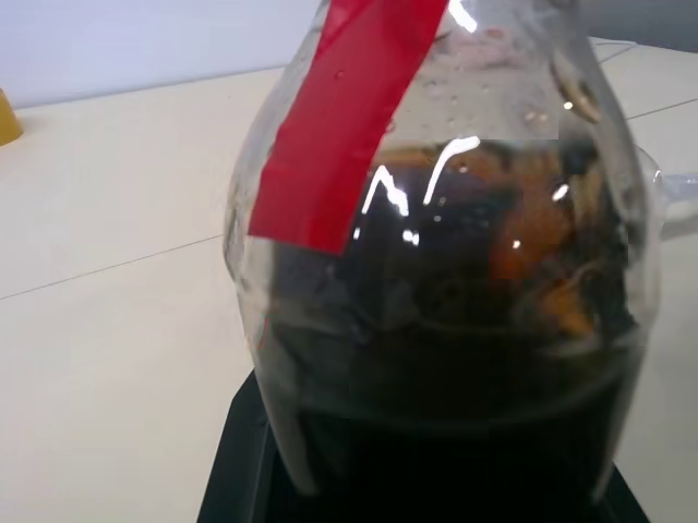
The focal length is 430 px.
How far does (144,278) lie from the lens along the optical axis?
232mm

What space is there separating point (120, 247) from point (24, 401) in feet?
0.36

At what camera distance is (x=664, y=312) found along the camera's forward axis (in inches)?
6.76

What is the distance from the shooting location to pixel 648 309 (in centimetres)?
14.2

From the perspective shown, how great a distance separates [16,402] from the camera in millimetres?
171

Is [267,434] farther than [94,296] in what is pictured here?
No

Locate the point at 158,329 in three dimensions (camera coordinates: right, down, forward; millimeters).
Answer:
(-89, 32, 200)

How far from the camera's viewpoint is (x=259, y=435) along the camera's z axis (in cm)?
6.1

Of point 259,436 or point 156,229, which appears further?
point 156,229

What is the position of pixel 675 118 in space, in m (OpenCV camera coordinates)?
(0.283, -0.125, 0.368)

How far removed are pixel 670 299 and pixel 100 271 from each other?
0.28 m

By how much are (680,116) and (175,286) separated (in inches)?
17.05

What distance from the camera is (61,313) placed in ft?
0.70

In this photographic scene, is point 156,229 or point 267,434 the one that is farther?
point 156,229

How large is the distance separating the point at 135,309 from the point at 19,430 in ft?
0.22

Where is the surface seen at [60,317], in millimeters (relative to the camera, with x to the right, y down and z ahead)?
(-142, 28, 210)

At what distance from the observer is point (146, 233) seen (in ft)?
0.88

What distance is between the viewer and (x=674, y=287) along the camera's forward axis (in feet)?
0.62

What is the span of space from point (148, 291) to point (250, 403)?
179 millimetres

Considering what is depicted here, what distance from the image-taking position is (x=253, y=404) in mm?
67

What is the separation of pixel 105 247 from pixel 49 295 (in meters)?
0.04
